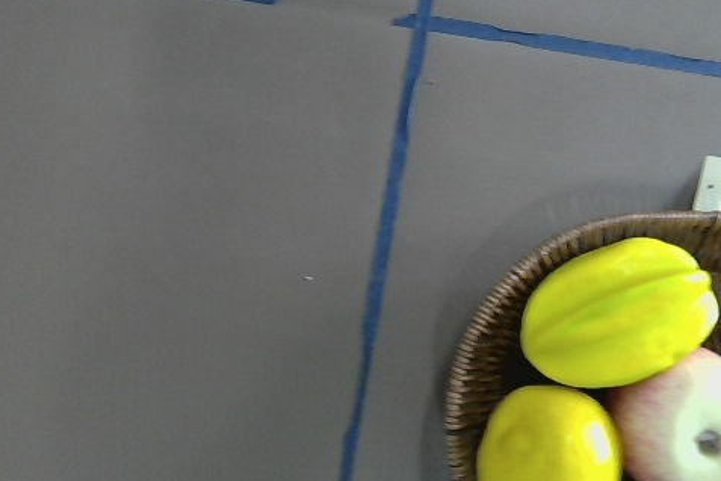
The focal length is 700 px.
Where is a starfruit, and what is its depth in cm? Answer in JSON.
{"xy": [628, 307], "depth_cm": 35.6}
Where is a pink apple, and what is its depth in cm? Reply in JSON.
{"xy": [691, 424], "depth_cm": 34.6}
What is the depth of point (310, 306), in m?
0.421
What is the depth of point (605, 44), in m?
0.444
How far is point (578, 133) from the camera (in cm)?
43.8
